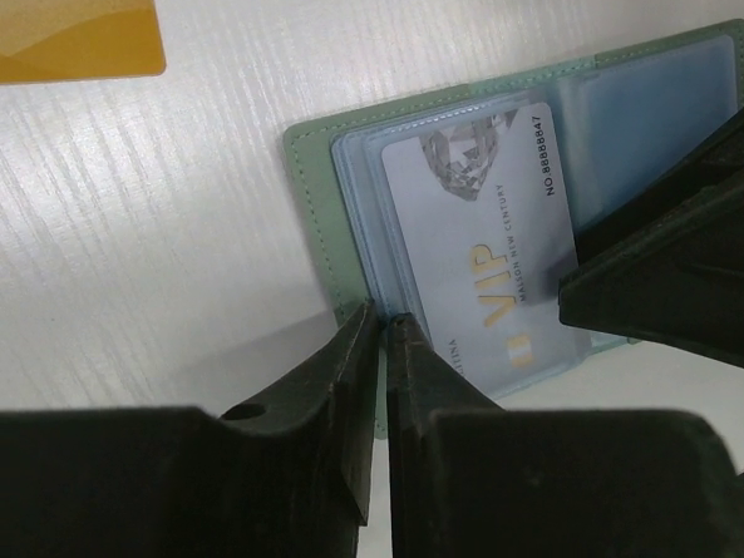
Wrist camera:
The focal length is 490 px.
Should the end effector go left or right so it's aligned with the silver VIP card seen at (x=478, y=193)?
For the silver VIP card seen at (x=478, y=193), it's right.

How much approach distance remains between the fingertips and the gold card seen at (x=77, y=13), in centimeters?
4.4 cm in the pointing direction.

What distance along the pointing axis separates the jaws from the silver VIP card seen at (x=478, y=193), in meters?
Something like 0.029 m.

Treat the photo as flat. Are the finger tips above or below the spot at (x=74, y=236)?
In the photo, the finger tips are below the spot at (x=74, y=236).

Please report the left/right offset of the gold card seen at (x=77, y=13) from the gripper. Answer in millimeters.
75 mm to the left, more or less.

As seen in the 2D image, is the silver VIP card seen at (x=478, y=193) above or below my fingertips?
In the 2D image, the silver VIP card seen at (x=478, y=193) is above the fingertips.

